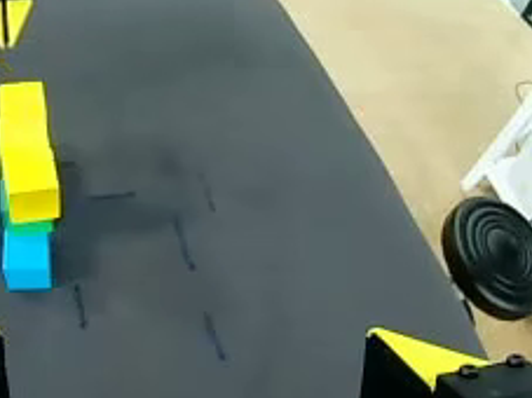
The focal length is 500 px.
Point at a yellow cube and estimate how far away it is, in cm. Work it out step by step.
Pixel: (29, 167)
Edge pixels: (25, 146), (37, 220)
Span in the image = sqrt((37 - 25)^2 + (220 - 146)^2) = 75 px
Actual span: about 4.4 cm
Distance = focal length * actual span / span in the image = 500 * 4.4 / 75 = 29.3 cm
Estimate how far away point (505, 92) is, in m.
2.095
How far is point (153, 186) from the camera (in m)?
0.393
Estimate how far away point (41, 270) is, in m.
0.299
